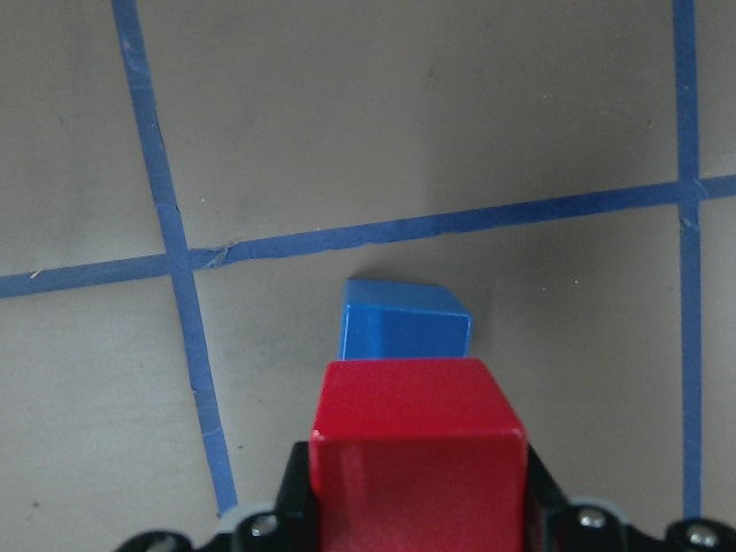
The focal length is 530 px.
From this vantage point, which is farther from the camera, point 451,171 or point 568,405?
point 568,405

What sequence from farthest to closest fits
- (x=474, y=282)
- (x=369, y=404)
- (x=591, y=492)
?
(x=591, y=492), (x=474, y=282), (x=369, y=404)

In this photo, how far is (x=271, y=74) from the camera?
229 mm

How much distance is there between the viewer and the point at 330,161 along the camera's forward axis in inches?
9.34

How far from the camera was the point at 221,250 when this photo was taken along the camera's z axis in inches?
9.53

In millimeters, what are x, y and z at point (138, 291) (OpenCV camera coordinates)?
(-106, 7, 244)

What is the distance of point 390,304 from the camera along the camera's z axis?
0.206 metres

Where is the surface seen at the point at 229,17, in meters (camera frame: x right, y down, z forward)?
(-0.059, -0.109, 0.224)

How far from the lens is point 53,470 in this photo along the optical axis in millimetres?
259

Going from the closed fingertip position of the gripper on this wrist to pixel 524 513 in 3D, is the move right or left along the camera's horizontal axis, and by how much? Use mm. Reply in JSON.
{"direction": "right", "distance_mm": 26}

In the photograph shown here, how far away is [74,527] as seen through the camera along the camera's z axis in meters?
0.265

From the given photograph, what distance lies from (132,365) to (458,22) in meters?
0.213

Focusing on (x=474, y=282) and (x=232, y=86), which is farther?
(x=474, y=282)

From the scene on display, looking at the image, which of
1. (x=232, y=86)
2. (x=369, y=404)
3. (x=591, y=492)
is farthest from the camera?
(x=591, y=492)

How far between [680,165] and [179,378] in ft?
0.828

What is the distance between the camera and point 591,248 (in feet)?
0.820

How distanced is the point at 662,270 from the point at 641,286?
1.3cm

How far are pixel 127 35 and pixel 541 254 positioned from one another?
205 millimetres

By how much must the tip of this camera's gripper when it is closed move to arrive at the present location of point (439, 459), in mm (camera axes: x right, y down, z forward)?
(5, -14, -34)

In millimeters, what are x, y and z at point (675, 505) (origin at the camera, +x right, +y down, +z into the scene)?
(160, 120, 278)

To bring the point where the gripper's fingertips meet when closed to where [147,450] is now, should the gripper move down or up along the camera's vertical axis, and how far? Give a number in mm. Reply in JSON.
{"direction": "down", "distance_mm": 27}

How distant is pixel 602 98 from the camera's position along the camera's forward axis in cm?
23.7

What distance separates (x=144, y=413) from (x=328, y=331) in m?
0.097

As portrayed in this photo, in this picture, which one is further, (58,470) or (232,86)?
(58,470)

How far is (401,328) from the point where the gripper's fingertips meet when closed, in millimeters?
57

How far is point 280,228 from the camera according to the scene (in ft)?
0.793

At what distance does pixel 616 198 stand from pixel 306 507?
0.199m
